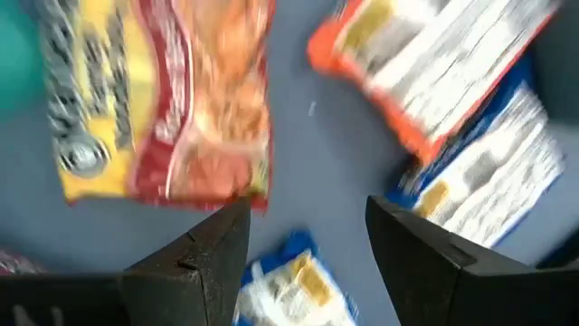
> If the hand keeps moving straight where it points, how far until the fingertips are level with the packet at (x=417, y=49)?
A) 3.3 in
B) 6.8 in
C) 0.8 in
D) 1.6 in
A) 3.3 in
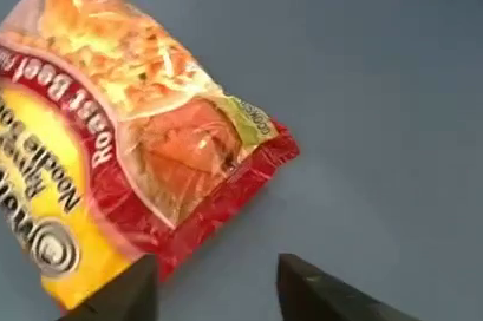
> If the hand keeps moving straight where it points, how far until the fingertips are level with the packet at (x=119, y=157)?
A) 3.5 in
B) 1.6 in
B) 1.6 in
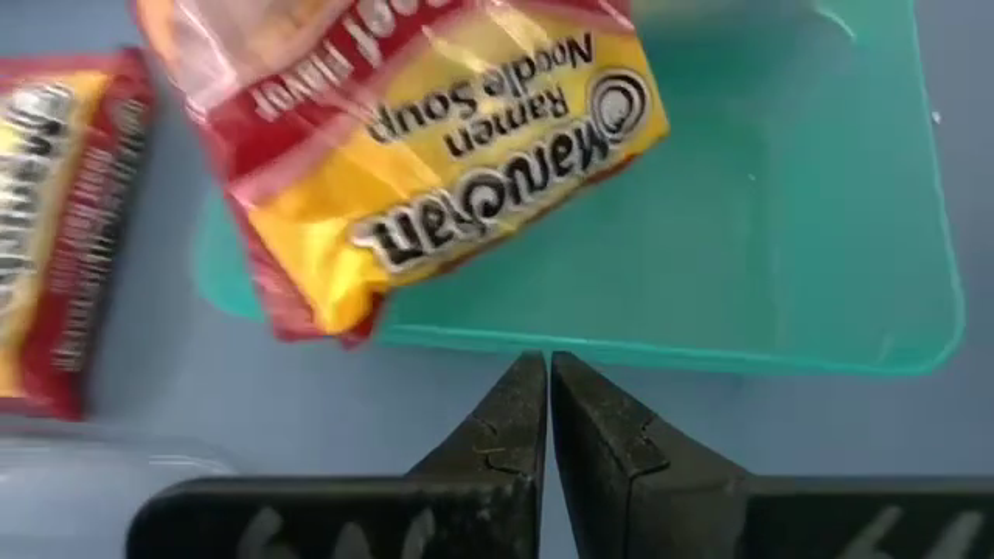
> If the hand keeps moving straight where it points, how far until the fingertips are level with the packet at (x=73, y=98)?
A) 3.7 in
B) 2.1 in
A) 3.7 in
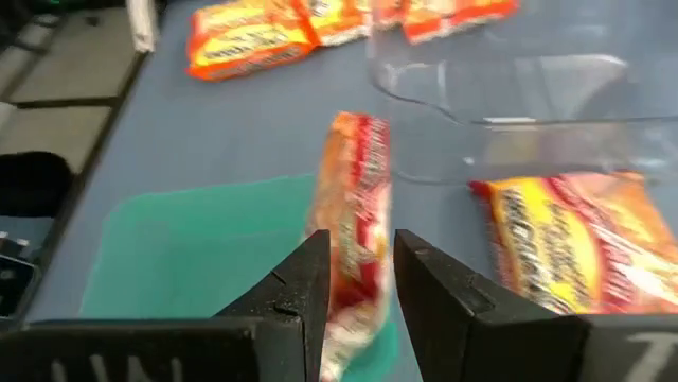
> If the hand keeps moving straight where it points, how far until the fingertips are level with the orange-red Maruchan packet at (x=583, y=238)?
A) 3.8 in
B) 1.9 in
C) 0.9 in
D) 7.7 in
A) 3.8 in
